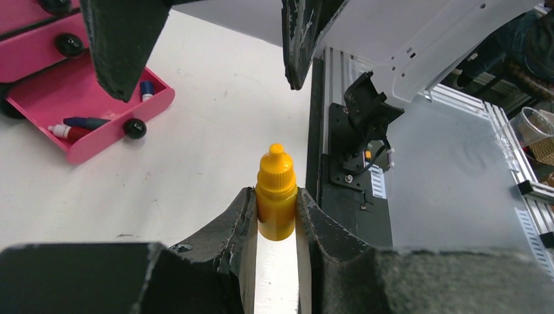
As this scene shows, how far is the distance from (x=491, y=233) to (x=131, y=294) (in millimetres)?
703

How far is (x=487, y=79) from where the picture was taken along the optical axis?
196.8 cm

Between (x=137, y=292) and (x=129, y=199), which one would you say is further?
(x=129, y=199)

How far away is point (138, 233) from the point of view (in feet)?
1.16

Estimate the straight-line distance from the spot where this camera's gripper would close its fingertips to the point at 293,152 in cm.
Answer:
35.8

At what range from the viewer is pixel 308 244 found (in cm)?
8.5

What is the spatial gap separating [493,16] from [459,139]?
447 millimetres

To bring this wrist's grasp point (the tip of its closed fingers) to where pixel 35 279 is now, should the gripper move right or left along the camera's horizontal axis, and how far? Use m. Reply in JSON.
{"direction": "left", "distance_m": 0.026}

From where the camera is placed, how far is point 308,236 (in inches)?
3.40

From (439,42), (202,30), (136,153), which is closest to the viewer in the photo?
(439,42)

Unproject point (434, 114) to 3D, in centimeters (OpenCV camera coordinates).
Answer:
(39.7, -11.8, 72.8)

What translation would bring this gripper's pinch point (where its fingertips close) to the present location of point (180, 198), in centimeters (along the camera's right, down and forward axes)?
(-13.9, 3.5, 24.6)

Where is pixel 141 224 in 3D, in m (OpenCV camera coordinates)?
(-0.178, 0.082, 0.360)

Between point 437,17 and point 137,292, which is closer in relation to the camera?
point 137,292

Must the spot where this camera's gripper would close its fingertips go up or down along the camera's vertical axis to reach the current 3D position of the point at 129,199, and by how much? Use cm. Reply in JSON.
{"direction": "down", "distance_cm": 3.3}

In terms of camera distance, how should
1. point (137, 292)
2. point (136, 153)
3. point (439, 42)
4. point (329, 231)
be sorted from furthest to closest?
point (136, 153) > point (439, 42) > point (329, 231) > point (137, 292)

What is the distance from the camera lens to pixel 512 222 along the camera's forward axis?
60.3cm

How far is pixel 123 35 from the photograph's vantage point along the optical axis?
0.13 metres

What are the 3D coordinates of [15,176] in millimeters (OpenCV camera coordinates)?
(-324, 21, 341)

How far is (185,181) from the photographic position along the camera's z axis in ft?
1.35

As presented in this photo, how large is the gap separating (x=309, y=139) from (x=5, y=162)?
0.44m

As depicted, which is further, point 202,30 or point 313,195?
point 202,30

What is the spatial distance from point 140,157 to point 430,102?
27.91 inches

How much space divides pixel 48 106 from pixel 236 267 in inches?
17.84

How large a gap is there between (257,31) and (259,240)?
50.0 centimetres

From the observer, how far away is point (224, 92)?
1.735 ft

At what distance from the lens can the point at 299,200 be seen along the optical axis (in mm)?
124
